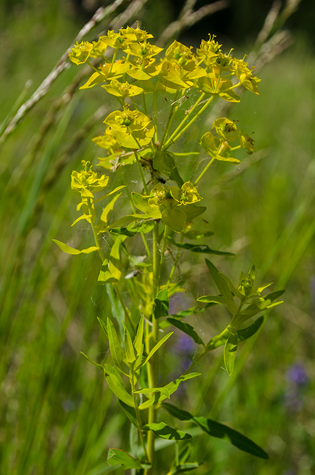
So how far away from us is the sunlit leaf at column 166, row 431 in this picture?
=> That's 22.6 cm.
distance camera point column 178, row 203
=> 21.8 cm from the camera.
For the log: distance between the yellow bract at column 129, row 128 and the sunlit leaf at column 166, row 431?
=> It's about 13.3 cm.
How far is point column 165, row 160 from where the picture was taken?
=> 22.0 cm, roughly.
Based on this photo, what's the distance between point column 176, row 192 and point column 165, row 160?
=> 1.5 cm or so.
